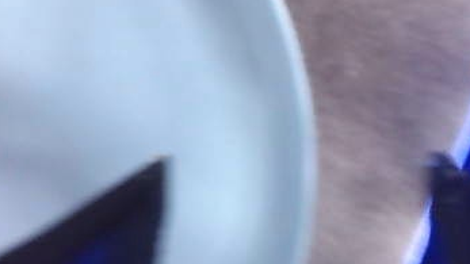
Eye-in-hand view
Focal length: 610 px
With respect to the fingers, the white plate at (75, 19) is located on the left.
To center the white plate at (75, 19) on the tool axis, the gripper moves 0.061 meters left and 0.021 meters up.
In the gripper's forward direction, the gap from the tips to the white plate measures 0.046 meters.
